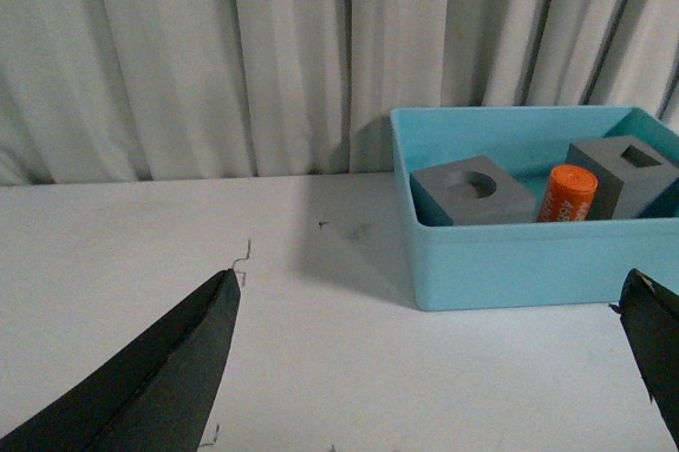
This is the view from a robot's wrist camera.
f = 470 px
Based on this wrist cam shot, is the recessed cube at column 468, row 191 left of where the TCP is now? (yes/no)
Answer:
No.
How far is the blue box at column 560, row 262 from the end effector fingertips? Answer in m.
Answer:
0.339m.
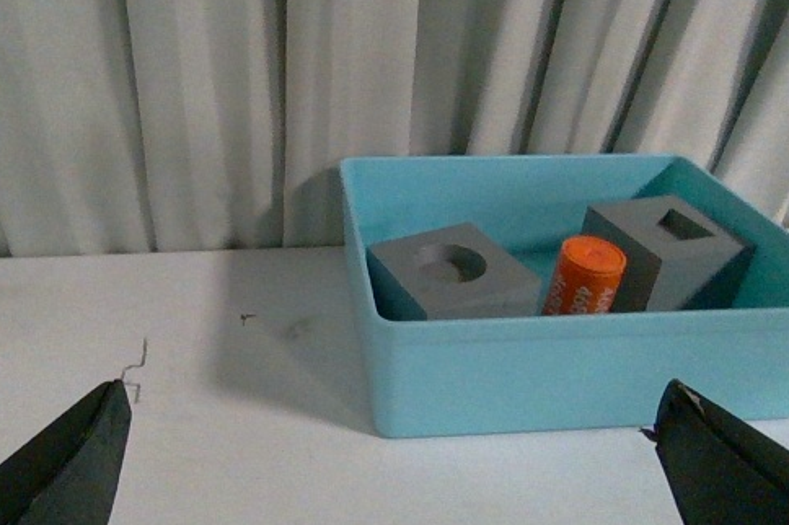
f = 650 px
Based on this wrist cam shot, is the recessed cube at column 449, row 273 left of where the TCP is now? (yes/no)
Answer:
No.
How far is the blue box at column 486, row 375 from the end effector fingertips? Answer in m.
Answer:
0.316m.
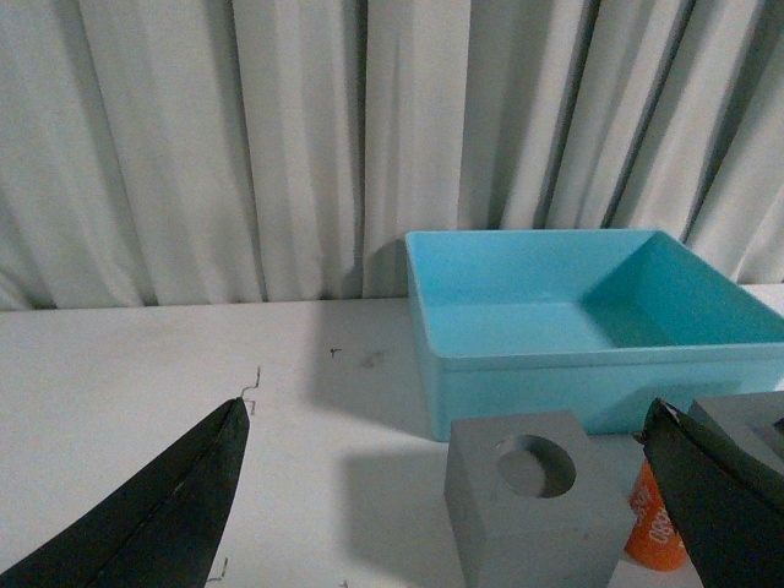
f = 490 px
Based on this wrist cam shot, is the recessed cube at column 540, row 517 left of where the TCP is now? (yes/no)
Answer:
No.
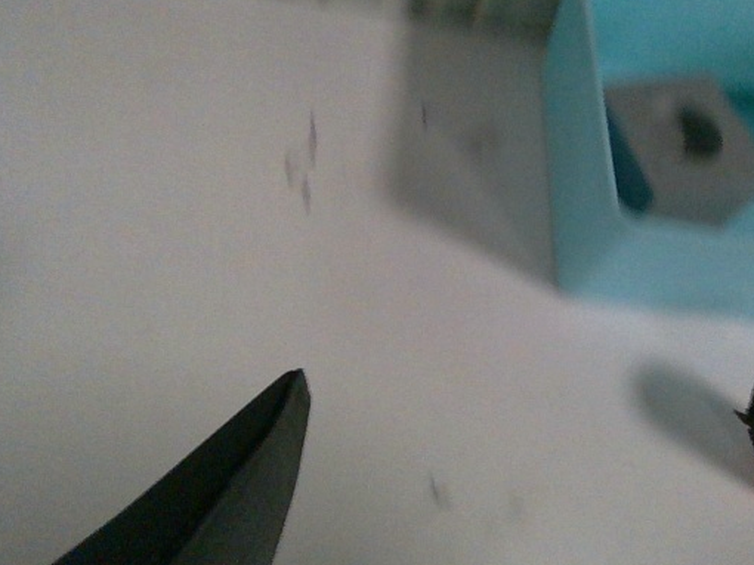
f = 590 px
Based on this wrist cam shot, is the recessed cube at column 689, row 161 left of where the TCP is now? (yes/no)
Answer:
No.
